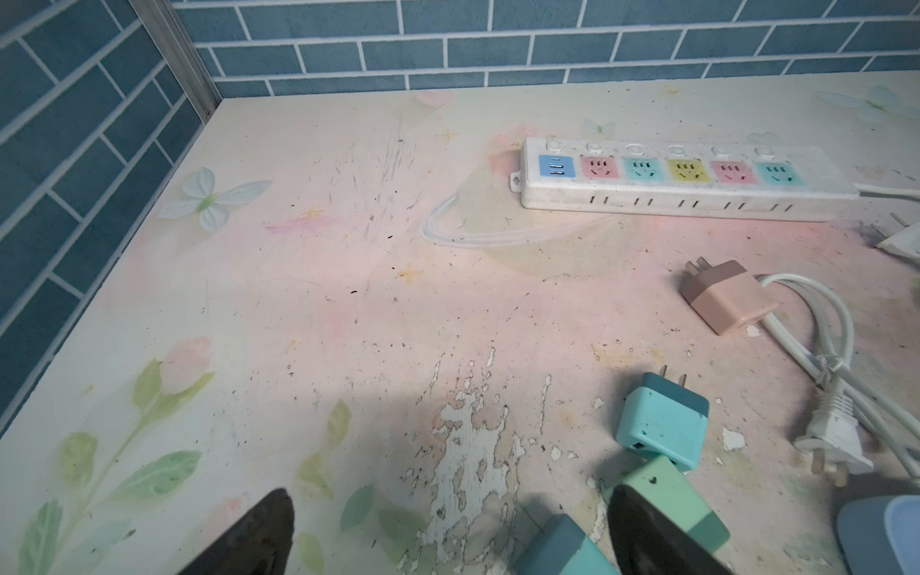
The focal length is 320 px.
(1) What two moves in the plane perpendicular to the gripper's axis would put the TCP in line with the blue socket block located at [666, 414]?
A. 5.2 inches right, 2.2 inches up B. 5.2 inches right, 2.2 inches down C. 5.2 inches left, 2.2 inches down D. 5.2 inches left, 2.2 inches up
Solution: B
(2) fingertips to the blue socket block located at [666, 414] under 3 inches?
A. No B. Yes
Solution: A
